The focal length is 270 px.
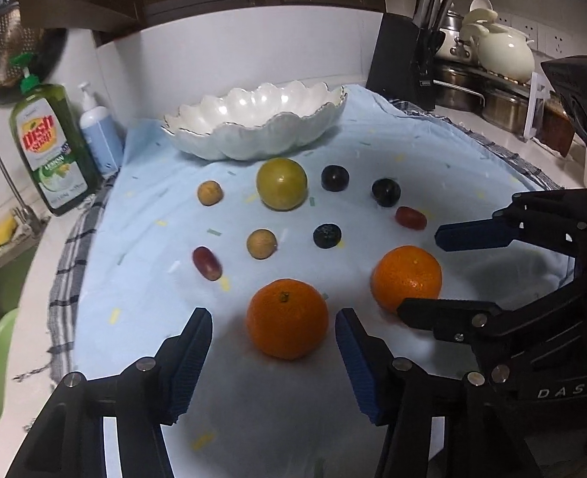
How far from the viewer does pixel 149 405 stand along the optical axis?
0.182ft

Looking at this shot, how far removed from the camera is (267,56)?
468mm

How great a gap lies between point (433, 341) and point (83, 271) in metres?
0.323

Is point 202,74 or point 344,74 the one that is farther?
point 344,74

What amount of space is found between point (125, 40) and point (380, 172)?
0.487 meters

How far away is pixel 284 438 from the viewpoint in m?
0.112

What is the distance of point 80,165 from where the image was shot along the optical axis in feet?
1.044

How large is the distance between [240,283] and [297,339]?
79mm

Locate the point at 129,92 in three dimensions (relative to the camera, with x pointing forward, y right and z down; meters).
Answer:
(0.374, -0.300, -0.280)

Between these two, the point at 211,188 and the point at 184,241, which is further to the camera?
the point at 211,188

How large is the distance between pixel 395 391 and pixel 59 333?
0.264 meters

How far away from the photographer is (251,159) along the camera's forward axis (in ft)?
1.092

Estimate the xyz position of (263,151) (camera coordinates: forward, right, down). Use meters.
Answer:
(0.315, -0.036, -0.109)

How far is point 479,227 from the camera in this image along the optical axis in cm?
14.1

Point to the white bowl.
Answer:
(259,124)

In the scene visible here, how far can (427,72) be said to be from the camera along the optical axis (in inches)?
18.22

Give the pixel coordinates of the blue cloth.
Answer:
(138,297)

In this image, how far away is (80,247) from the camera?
0.811ft

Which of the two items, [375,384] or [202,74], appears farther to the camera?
[202,74]
